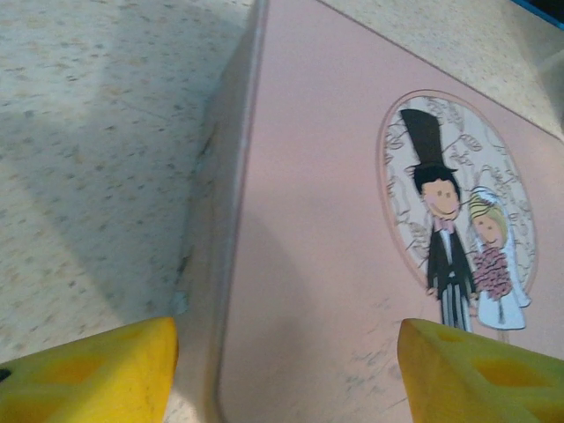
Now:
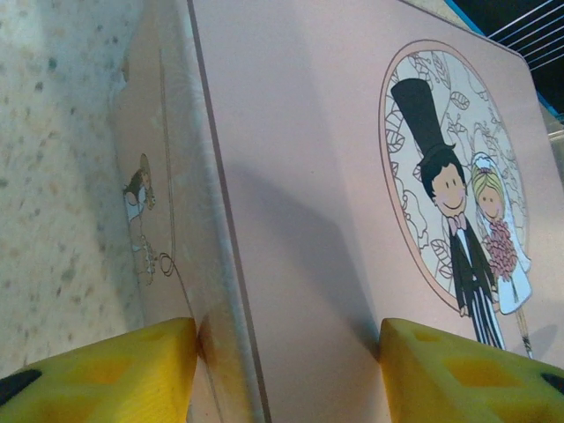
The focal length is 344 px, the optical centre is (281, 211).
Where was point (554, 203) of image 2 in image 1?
out of view
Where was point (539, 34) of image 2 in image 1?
out of view
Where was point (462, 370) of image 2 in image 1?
on the gripper
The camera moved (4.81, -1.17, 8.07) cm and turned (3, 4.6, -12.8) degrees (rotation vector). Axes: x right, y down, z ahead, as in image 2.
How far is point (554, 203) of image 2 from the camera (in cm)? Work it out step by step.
Match in image 1: out of view, so can't triangulate
Depth: about 20.2 cm
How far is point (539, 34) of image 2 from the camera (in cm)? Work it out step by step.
Match in image 1: out of view, so can't triangulate
Depth: about 46.3 cm
